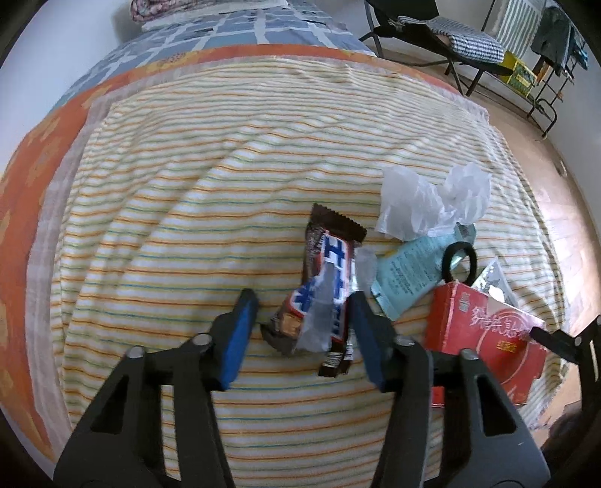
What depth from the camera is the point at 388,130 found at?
191mm

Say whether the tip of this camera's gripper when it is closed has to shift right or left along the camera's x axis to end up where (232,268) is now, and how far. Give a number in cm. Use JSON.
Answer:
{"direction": "left", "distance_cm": 3.8}

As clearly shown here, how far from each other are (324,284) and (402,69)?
0.452 metres

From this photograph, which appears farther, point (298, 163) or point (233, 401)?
point (298, 163)

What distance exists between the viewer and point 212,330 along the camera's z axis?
80 millimetres

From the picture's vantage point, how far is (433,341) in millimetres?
106

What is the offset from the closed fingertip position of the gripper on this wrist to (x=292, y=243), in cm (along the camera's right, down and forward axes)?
(-0.5, -3.1, 0.3)

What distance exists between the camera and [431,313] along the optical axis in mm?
121

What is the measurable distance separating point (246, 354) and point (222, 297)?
0.107 ft

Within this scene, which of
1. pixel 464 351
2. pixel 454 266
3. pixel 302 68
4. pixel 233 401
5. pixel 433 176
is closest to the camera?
pixel 464 351

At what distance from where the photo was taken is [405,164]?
17.4cm

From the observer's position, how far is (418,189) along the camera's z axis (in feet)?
0.381

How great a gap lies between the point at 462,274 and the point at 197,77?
1.057 ft

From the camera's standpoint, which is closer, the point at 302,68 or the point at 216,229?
the point at 216,229

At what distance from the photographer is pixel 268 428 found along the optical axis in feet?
0.292

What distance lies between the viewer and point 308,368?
10.6 centimetres

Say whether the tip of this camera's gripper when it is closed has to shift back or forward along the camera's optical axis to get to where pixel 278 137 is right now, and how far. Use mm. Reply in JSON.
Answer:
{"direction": "forward", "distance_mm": 37}

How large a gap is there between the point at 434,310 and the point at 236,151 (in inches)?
6.75

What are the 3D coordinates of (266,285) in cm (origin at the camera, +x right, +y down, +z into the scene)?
(-1.9, 2.6, 12.1)

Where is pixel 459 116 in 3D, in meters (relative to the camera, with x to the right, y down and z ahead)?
(0.227, -0.173, 0.241)

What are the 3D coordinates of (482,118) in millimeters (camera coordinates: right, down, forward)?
(319, -208, 272)

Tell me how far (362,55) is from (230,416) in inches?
20.58

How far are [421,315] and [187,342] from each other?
12.7cm

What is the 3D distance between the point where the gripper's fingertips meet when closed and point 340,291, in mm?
32

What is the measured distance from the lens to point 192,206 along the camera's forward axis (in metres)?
0.134

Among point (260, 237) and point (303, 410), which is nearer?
point (303, 410)

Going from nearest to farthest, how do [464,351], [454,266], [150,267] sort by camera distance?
[464,351], [150,267], [454,266]
